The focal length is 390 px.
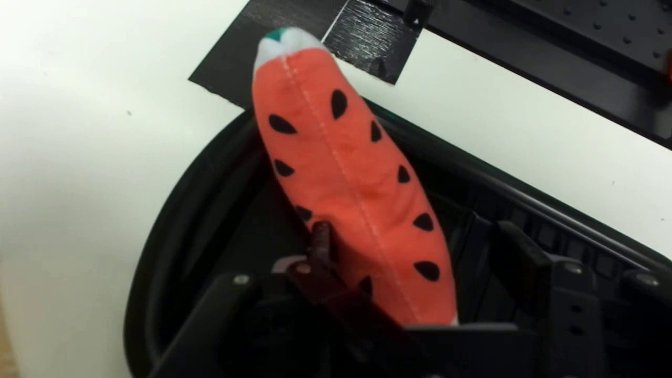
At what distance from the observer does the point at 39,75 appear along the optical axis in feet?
0.64

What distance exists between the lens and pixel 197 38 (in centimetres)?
21.6

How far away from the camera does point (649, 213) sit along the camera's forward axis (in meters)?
0.23

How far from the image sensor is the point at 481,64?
0.791 ft

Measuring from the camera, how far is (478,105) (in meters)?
0.23

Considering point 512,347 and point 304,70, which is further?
point 304,70

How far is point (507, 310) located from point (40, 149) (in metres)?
0.24

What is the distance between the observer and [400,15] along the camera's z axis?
24.4 centimetres

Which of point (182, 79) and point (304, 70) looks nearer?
point (304, 70)

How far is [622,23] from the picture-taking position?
30.0cm

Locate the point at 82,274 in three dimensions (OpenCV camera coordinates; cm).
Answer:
(-11.3, 3.8, 17.1)

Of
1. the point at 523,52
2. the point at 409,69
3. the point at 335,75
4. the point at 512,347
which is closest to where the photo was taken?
the point at 512,347

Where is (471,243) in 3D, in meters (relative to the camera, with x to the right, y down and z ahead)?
(0.069, 0.028, 0.198)

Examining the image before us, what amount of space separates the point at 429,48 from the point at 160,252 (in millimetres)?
190

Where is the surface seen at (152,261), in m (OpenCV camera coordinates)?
(-0.073, 0.028, 0.152)

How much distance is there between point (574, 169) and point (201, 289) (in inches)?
8.51

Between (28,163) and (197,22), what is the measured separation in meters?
0.11

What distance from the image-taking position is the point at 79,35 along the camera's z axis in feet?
0.68

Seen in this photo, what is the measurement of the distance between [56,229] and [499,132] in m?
0.23

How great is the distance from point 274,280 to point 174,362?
0.04 m

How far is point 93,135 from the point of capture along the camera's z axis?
7.51 inches

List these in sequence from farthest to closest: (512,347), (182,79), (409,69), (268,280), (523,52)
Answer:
1. (523,52)
2. (409,69)
3. (182,79)
4. (268,280)
5. (512,347)

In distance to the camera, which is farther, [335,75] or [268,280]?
[335,75]
